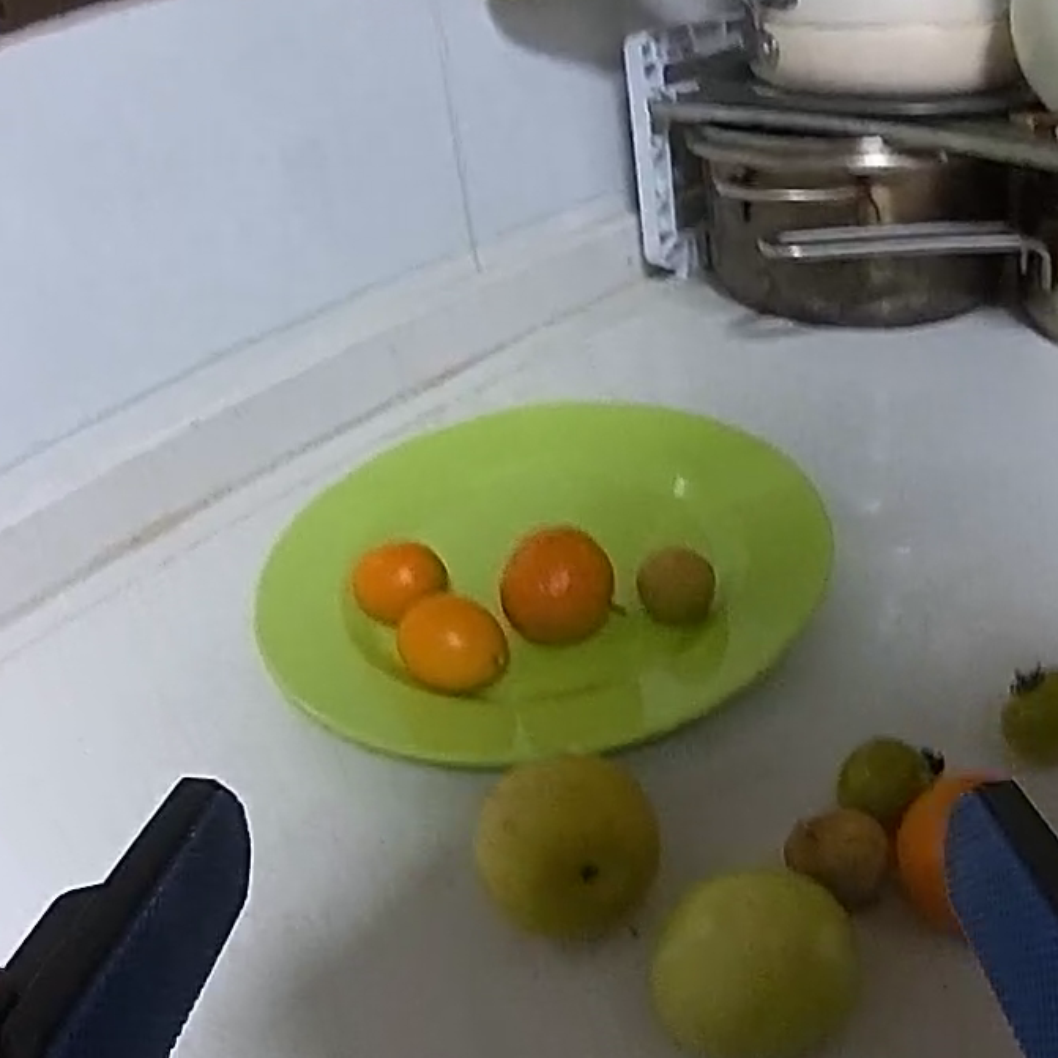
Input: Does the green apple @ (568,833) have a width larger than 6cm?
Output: nope
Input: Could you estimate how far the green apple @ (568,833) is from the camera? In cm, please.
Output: I'd say 23.1cm.
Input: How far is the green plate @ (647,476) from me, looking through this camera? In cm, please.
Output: Maybe 42.5cm.
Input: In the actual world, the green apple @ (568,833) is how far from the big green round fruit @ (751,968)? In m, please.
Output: About 0.058m, straight-line.
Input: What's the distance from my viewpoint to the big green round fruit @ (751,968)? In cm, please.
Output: I'd estimate 19.6cm.
